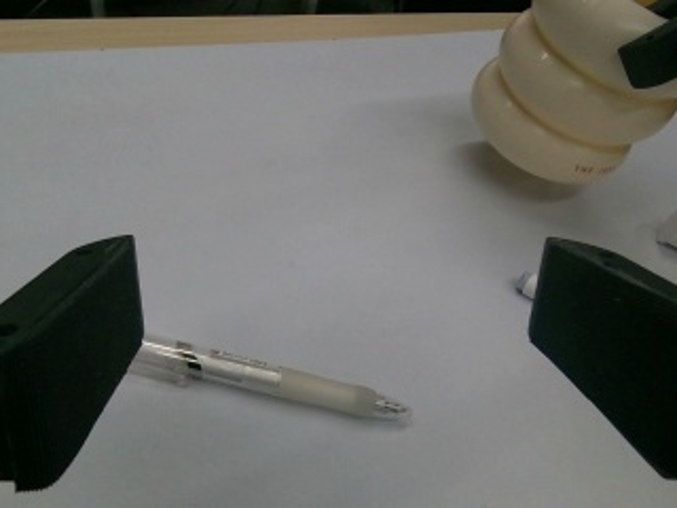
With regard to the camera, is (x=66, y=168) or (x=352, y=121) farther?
(x=352, y=121)

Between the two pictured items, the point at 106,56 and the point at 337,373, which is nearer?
the point at 337,373

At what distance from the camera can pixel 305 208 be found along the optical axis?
0.843 ft

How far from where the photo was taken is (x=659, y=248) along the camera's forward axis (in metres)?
0.31

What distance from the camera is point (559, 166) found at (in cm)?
26.3

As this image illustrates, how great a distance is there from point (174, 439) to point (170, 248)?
9.1cm

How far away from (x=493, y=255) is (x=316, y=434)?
0.15 meters

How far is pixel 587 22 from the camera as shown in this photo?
222mm

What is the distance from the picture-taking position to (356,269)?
0.23m

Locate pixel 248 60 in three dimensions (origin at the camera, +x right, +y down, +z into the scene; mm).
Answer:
(-71, -153, 356)

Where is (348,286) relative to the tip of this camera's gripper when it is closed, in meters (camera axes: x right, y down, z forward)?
(0.002, 0.010, 0.114)

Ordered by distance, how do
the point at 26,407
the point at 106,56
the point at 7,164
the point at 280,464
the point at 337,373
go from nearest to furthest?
the point at 26,407
the point at 280,464
the point at 337,373
the point at 7,164
the point at 106,56

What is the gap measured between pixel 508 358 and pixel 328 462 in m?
0.10

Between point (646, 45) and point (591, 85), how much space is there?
28 millimetres

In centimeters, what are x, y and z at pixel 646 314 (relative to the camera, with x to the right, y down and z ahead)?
(5.1, 1.0, 7.9)

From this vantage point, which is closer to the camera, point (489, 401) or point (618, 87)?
point (489, 401)

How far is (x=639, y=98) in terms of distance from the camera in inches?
9.13

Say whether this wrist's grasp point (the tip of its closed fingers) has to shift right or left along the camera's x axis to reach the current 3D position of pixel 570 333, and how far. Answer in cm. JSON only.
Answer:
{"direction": "right", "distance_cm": 4.3}

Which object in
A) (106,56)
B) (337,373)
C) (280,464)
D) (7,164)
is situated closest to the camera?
(280,464)

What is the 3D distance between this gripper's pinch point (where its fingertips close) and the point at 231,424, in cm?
9.0

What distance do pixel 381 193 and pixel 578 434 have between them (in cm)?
15.8

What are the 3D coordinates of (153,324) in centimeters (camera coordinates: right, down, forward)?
(-7.8, 3.0, 18.7)

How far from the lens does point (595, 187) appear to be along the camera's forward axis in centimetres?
34.4

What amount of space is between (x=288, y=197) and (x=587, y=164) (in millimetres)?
166

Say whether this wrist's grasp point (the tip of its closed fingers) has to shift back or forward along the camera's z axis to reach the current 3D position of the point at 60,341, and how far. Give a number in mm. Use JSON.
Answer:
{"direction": "back", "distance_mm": 48}

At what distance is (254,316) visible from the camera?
20.2 cm

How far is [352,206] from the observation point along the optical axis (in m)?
0.27
